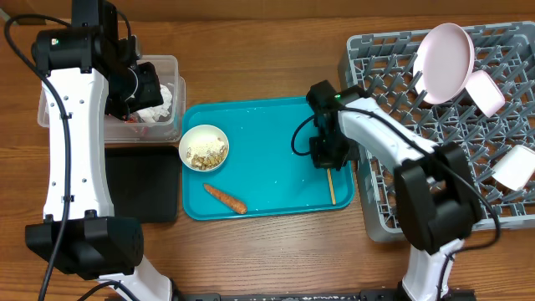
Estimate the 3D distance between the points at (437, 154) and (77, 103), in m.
0.455
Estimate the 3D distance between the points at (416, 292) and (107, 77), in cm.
59.0
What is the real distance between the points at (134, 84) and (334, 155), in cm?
41.3
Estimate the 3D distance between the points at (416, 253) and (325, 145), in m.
0.285
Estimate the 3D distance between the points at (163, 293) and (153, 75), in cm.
37.1
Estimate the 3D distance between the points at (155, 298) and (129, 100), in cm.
32.5
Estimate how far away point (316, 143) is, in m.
0.830
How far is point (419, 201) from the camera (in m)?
0.483
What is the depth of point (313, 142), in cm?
83.1
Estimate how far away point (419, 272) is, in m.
0.609
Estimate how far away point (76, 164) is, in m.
0.429
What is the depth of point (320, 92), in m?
0.743
